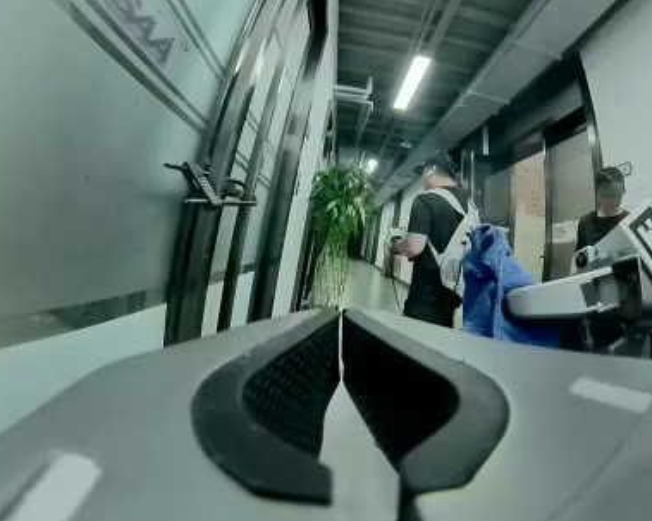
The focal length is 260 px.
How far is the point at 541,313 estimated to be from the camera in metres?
0.164

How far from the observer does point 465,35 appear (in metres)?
1.840

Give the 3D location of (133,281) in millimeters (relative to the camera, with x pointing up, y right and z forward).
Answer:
(-65, -412, 505)

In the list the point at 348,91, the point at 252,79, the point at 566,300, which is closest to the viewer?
the point at 566,300

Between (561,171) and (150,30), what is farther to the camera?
(561,171)

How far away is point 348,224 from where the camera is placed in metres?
2.128

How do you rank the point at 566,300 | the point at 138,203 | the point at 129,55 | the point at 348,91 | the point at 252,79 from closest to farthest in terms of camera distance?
the point at 566,300
the point at 129,55
the point at 138,203
the point at 252,79
the point at 348,91

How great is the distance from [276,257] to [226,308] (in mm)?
706

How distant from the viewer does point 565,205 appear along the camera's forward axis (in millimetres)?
2196

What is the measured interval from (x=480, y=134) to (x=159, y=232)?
4478 millimetres

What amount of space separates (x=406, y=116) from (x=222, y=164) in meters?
4.175

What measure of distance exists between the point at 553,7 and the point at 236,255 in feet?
9.357

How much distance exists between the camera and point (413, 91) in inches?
109.43

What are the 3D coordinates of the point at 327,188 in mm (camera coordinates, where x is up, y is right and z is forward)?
(601, 12, 2108)

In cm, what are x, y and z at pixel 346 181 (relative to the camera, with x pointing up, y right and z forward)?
(65.2, 17.1, 207.3)

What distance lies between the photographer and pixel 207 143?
2.045 feet

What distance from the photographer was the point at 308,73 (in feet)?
4.775

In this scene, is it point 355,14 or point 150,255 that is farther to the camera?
point 355,14

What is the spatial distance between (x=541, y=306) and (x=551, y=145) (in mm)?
3615

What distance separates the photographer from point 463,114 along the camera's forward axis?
2925 mm

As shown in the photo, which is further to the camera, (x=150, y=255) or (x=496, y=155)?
(x=496, y=155)

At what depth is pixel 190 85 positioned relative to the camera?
0.483 meters

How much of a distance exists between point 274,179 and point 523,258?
3.354 m
